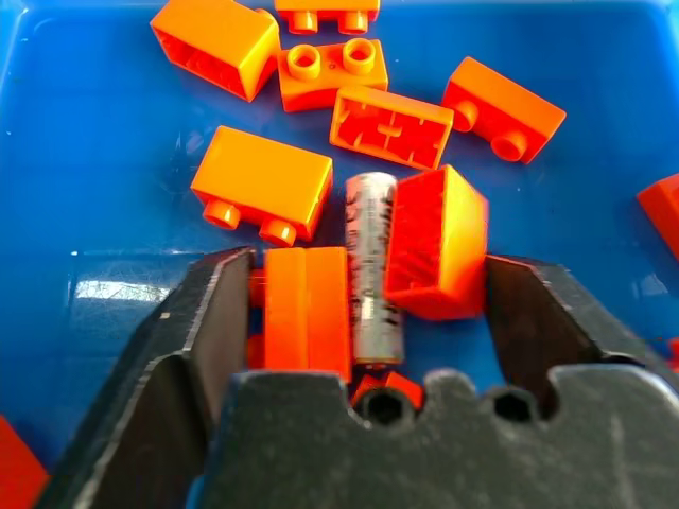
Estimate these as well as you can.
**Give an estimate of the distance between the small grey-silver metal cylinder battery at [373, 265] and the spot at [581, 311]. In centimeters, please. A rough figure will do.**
Roughly 4 cm.

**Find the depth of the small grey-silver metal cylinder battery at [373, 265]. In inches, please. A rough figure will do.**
Depth: 4 in.

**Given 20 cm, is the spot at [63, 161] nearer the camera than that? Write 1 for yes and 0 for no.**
1

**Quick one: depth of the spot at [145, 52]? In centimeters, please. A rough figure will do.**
It's 13 cm away.

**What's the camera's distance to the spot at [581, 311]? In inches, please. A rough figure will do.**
It's about 3 in away.

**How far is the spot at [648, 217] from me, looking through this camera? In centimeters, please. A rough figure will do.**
11 cm or so.

